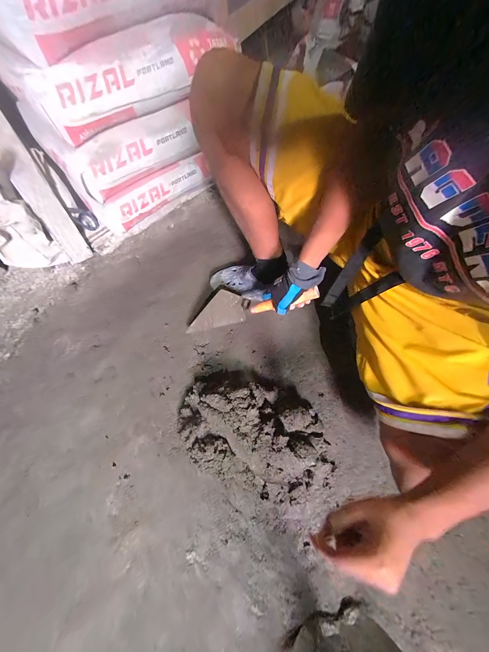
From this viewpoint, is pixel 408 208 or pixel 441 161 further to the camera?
pixel 408 208

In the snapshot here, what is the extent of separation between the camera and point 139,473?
0.49 m

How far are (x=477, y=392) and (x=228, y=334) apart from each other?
499mm

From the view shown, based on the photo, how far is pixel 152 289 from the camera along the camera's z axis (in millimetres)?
715

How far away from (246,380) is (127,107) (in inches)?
29.72

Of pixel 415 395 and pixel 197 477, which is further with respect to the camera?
pixel 197 477

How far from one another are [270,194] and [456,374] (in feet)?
1.44

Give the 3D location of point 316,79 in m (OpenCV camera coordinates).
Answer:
(0.235, -0.809, 0.719)

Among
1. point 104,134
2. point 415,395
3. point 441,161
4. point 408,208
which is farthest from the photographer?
point 104,134

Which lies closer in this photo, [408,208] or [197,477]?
[408,208]

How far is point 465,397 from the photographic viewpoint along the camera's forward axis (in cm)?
29.9

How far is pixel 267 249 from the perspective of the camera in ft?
1.77

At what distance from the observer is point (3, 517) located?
0.44m

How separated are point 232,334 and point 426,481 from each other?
476 millimetres

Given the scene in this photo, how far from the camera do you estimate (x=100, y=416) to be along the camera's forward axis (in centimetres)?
54.2

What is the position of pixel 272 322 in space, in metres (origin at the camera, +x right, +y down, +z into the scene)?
(0.081, -0.012, 0.645)

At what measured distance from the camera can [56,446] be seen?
0.51 m

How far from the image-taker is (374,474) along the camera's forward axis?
0.49 meters

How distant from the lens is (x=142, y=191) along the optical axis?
691 mm

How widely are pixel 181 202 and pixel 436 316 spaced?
0.88 meters

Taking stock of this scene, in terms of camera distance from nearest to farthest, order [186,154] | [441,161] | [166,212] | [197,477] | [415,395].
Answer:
1. [441,161]
2. [415,395]
3. [197,477]
4. [186,154]
5. [166,212]

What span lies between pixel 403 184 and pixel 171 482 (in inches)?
25.27

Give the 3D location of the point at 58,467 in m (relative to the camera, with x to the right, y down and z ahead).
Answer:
(-0.417, 0.318, 0.492)
